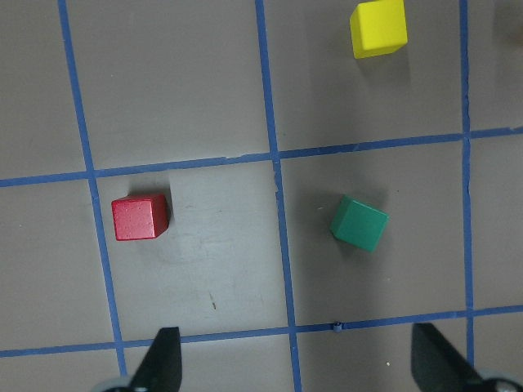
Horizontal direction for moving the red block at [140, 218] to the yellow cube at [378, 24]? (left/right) Right
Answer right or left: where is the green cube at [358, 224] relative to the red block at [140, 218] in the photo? Right
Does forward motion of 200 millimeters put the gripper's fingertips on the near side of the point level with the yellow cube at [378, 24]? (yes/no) Yes
